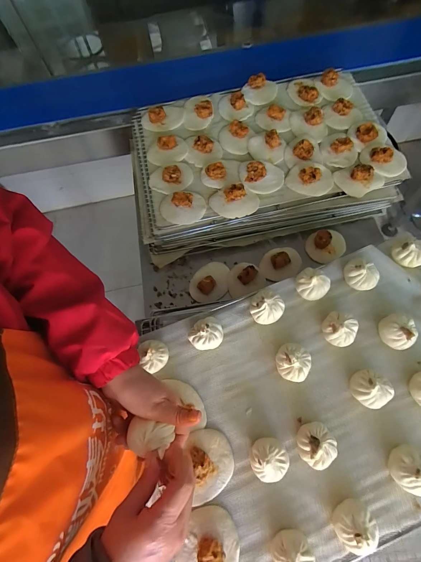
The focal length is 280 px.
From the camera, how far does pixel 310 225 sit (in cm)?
70.2

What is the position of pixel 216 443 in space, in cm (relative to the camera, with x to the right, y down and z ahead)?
(0.9, 24.7, 43.0)

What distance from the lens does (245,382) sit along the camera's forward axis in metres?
0.467

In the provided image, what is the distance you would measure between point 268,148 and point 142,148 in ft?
1.066

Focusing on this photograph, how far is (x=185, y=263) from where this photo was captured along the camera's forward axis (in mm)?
719

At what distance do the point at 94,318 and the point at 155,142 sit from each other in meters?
0.548

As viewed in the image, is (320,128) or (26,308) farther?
(320,128)

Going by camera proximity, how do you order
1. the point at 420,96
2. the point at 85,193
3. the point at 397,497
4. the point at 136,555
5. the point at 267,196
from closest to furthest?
the point at 136,555 → the point at 397,497 → the point at 267,196 → the point at 420,96 → the point at 85,193

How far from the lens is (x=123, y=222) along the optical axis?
1695 millimetres

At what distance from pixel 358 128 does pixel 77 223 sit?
1535 millimetres

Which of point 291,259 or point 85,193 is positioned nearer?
point 291,259

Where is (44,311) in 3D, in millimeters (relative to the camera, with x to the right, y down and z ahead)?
(-184, 34, 314)

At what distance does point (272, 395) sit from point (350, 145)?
22.84 inches

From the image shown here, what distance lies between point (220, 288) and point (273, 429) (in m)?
0.323

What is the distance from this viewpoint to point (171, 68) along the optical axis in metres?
0.862

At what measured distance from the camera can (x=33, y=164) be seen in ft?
3.104

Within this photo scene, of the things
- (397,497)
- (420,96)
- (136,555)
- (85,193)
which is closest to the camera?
(136,555)

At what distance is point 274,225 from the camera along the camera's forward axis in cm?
67.8

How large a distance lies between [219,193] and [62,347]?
477mm

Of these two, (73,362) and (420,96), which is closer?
(73,362)

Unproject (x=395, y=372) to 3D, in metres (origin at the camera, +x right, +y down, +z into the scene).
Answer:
(0.301, 0.149, 0.460)

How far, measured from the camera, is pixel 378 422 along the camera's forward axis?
0.434 meters

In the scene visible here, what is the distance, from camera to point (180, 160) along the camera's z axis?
2.302 feet
